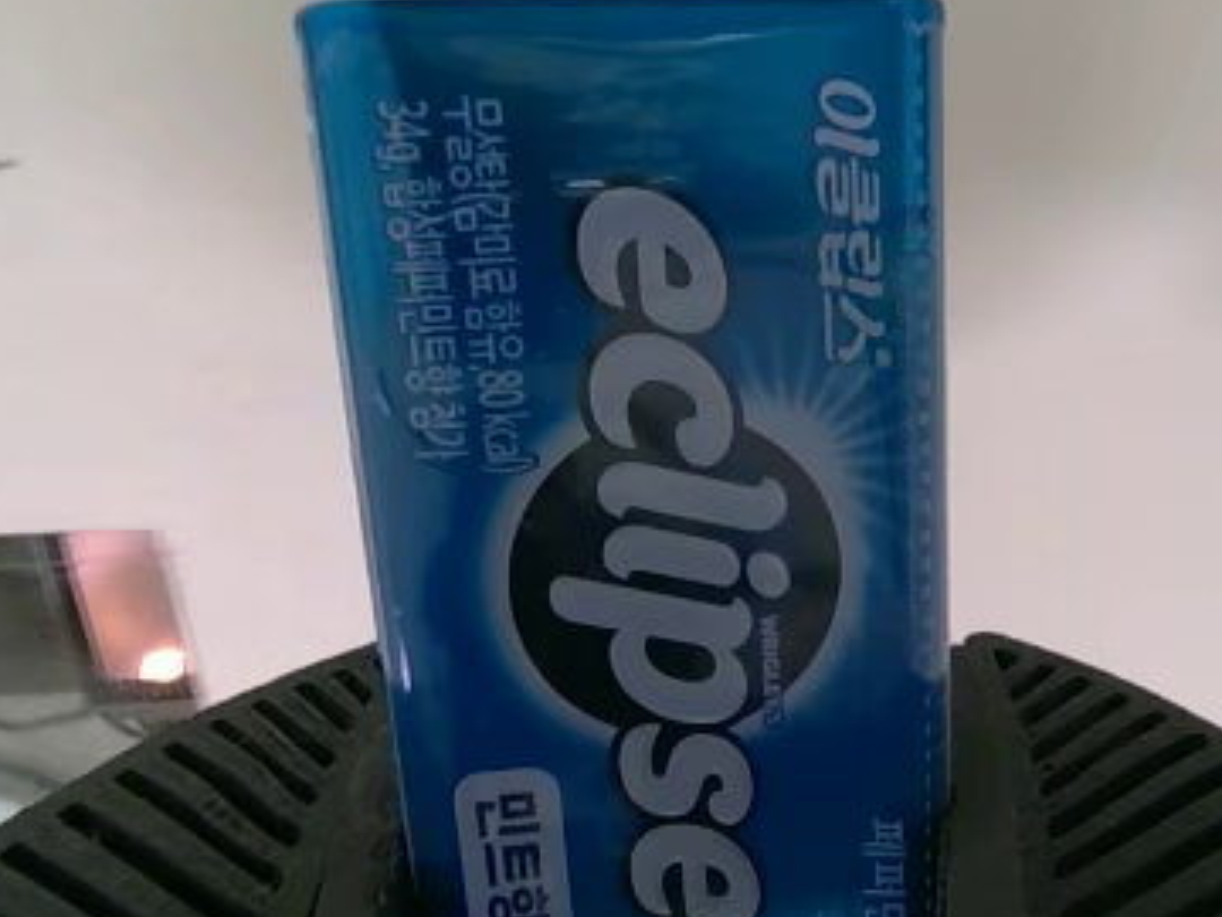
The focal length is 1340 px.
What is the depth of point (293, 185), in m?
0.184
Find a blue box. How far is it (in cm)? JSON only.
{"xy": [633, 225], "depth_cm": 7.8}
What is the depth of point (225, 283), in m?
0.190
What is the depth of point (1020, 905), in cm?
8.2
